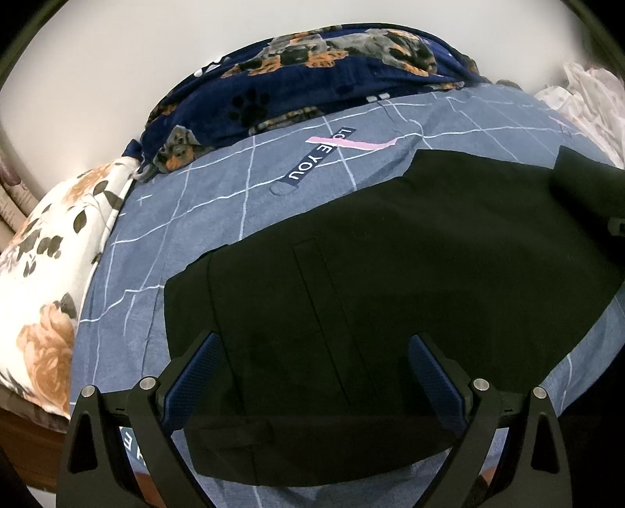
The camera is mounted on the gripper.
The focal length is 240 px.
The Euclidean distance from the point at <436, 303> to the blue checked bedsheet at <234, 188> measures 10.5 inches.
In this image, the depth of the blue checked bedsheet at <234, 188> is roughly 11.5 inches.
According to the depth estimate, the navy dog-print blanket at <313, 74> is 12.3 inches from the camera.
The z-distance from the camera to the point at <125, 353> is 7.3 inches.
